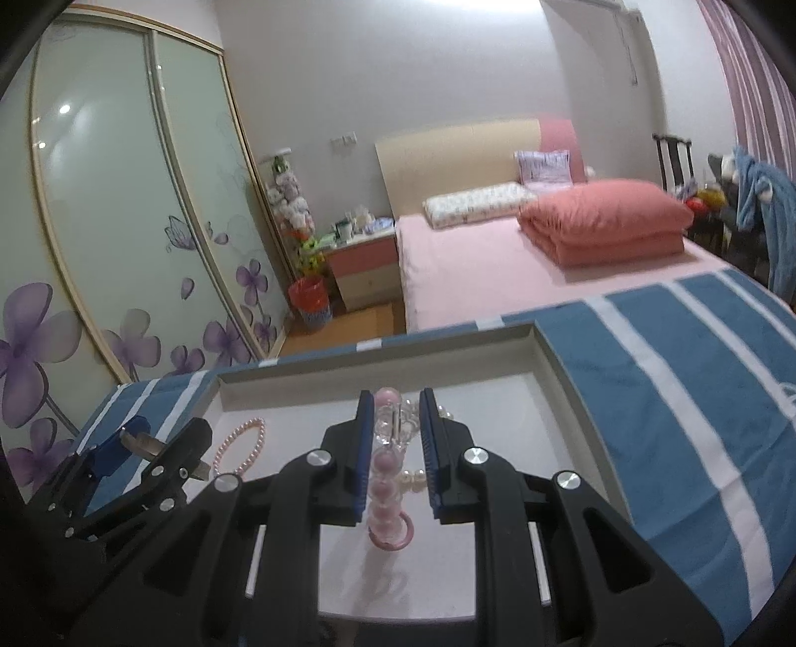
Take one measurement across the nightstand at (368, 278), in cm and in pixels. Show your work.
Actual span: about 46.3 cm
Opposite edges: (357, 235), (375, 303)
Apparent span = sqrt((375 - 357)^2 + (303 - 235)^2) = 70 px
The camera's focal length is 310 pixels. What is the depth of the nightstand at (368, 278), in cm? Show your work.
Distance = focal length * actual span / apparent span = 310 * 46.3 / 70 = 205.0 cm
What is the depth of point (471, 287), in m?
1.02
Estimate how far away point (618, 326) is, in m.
0.25
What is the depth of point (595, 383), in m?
0.20
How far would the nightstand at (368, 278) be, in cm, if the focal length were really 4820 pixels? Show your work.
Distance = focal length * actual span / apparent span = 4820 * 46.3 / 70 = 3188.1 cm
